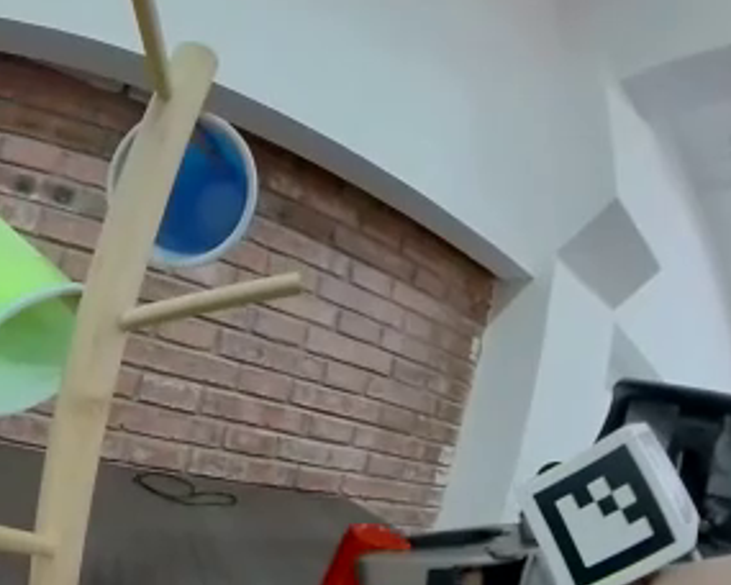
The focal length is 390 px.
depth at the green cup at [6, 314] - 0.097 metres
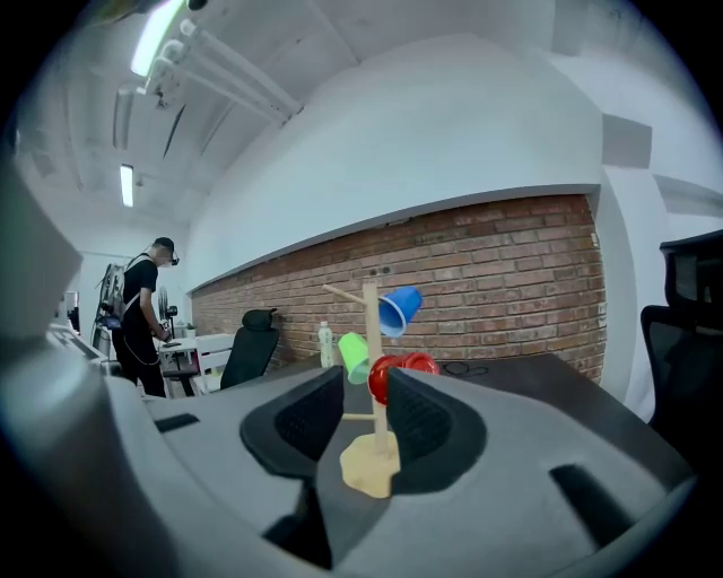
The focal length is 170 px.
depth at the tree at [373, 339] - 0.247 metres
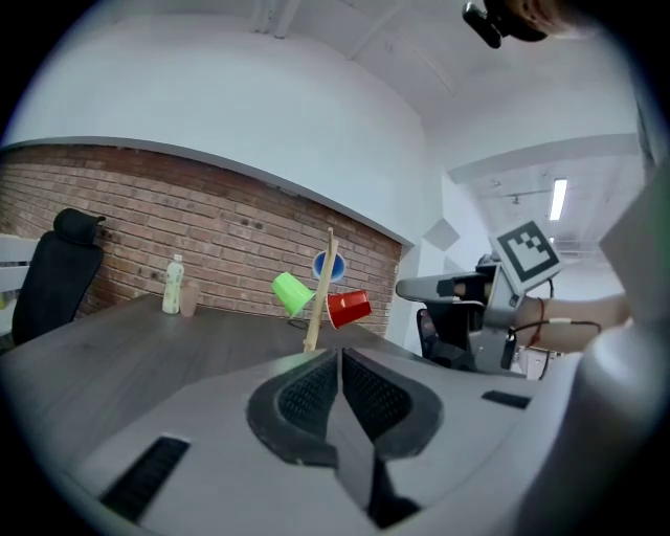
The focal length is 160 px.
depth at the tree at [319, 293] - 0.309 metres
